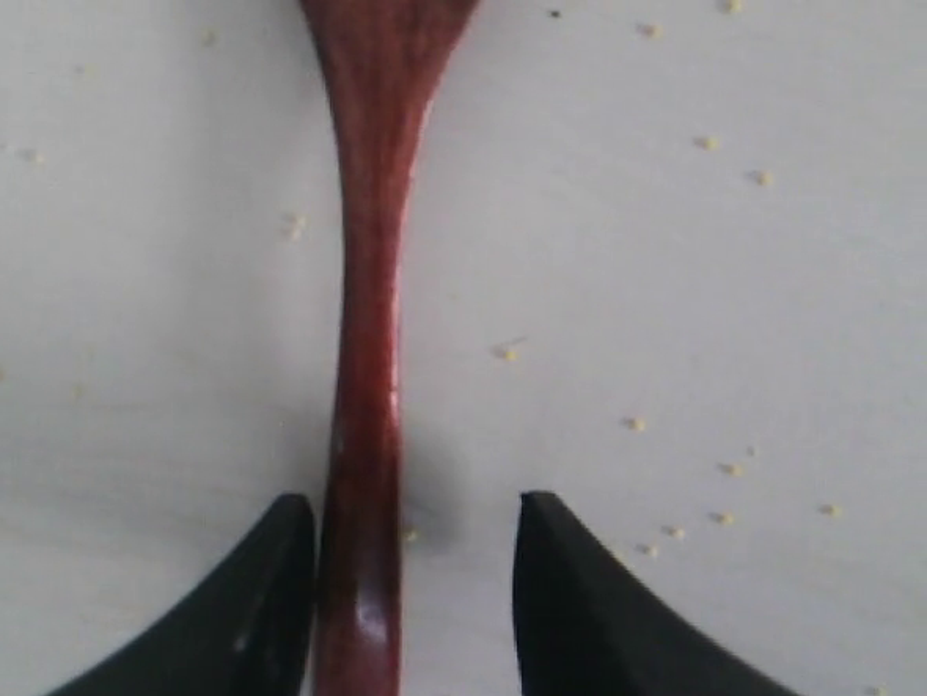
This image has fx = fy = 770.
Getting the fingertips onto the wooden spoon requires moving 0.00 meters left, 0.07 meters up and 0.01 meters forward.
